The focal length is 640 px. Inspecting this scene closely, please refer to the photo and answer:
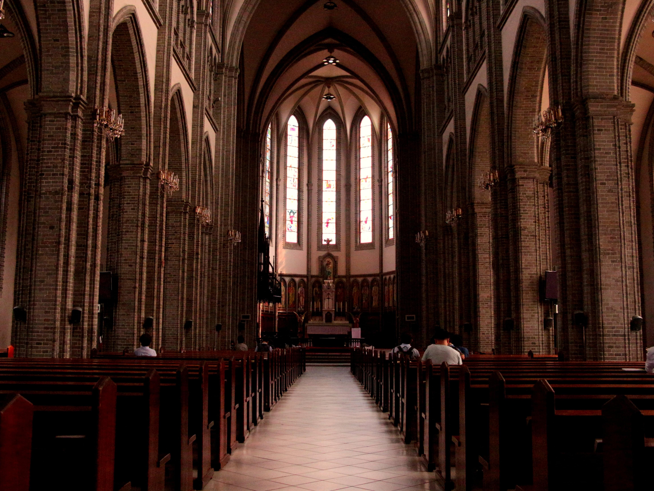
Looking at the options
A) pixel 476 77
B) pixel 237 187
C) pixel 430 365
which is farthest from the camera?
pixel 237 187

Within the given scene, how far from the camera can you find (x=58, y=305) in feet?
34.4

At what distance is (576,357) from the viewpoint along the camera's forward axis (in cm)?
1092

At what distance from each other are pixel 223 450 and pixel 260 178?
33055 millimetres

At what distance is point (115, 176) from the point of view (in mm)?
15089

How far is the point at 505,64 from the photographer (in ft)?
52.2

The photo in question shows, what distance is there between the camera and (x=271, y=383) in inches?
479

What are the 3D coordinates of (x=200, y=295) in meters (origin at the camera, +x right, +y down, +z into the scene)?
(-4.46, 1.76, 22.41)

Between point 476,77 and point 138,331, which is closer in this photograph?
point 138,331

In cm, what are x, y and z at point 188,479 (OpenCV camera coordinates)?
(-115, 194, 526)

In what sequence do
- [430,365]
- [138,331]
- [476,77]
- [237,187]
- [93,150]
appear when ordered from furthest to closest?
[237,187], [476,77], [138,331], [93,150], [430,365]

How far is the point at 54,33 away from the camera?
10.9m

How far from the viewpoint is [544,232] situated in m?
15.2

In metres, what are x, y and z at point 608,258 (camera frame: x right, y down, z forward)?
(4.79, 0.22, 10.88)

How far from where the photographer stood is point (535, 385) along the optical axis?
2.99 m

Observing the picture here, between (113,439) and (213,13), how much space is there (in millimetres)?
23753

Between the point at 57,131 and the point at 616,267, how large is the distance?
984cm

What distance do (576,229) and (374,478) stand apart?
714 cm

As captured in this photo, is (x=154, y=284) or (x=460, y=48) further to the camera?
(x=460, y=48)

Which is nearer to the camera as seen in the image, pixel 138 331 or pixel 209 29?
pixel 138 331

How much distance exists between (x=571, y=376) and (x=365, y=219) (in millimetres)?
39927

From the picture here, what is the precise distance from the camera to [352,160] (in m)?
46.5

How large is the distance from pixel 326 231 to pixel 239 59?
17.4 meters
